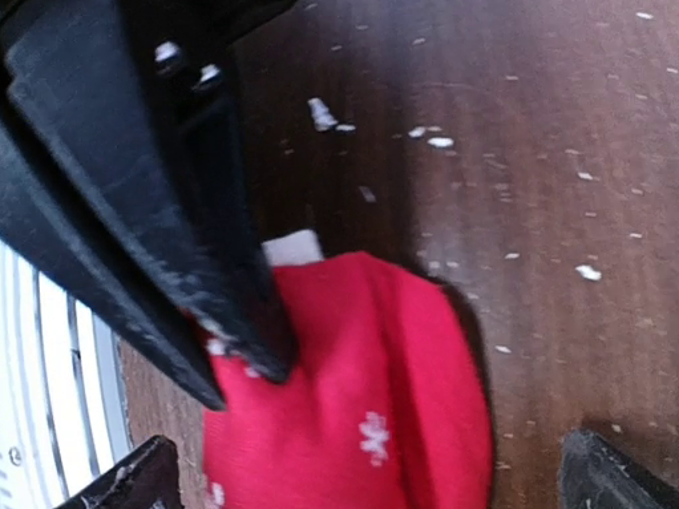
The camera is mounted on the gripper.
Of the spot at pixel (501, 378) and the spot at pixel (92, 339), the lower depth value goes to the spot at pixel (501, 378).
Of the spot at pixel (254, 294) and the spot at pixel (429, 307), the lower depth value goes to the spot at pixel (254, 294).
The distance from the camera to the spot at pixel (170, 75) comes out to 8.2 centimetres.
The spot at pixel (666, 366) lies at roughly 8.7 centimetres from the camera.
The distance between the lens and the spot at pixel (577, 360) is 9.6 centimetres.
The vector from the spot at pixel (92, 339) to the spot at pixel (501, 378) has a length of 14.7 centimetres.
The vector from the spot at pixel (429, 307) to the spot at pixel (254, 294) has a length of 4.3 centimetres.
